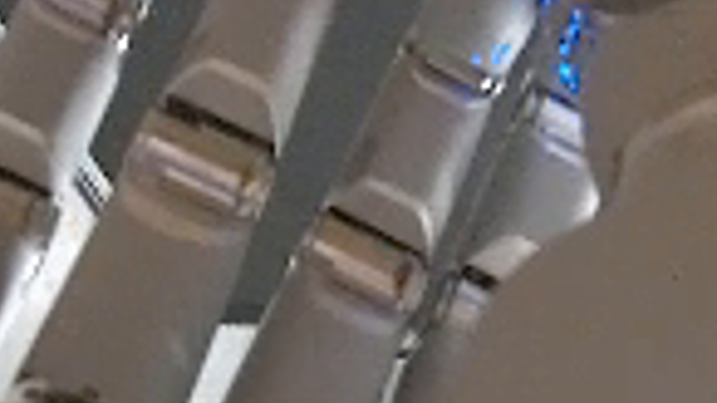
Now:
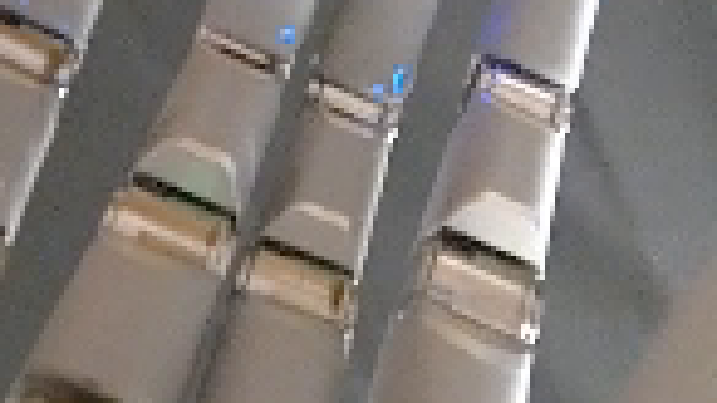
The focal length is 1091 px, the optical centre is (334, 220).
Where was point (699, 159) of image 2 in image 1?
out of view
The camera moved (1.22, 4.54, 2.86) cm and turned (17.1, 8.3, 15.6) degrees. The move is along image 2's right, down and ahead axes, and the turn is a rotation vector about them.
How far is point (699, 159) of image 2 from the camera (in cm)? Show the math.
In image 1: out of view, so can't triangulate
Estimated depth ≈ 65.9 cm
